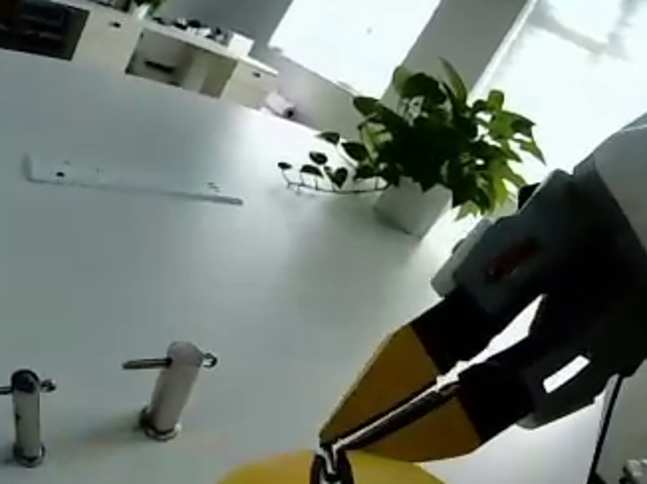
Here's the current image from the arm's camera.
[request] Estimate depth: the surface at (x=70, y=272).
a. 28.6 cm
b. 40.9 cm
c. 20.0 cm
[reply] a.
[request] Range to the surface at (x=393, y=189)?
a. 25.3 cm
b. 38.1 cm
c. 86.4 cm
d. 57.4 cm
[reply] c.
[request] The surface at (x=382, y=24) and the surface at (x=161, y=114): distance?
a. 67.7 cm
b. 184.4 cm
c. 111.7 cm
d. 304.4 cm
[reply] d.
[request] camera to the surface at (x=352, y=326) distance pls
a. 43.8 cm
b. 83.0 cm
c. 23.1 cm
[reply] a.
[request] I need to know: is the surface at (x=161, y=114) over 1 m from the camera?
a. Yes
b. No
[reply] b.
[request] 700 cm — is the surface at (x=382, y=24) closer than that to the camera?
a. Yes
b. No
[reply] a.
